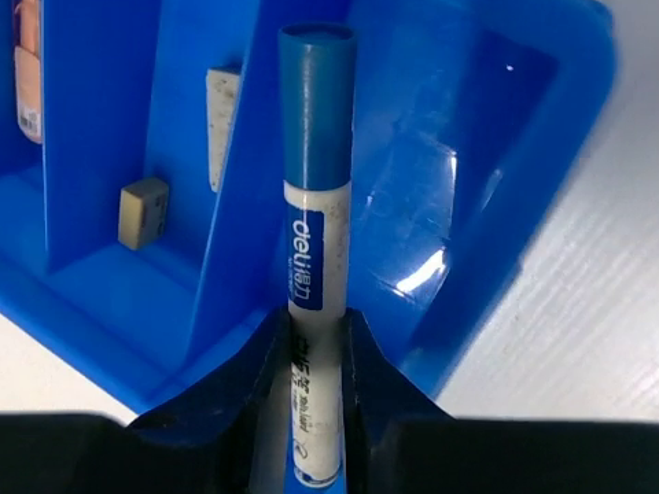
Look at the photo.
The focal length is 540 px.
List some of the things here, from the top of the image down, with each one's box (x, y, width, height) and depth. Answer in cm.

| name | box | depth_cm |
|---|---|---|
| white eraser | [206, 69, 34, 123] | 21.7 |
| small beige block | [118, 177, 51, 73] | 26.1 |

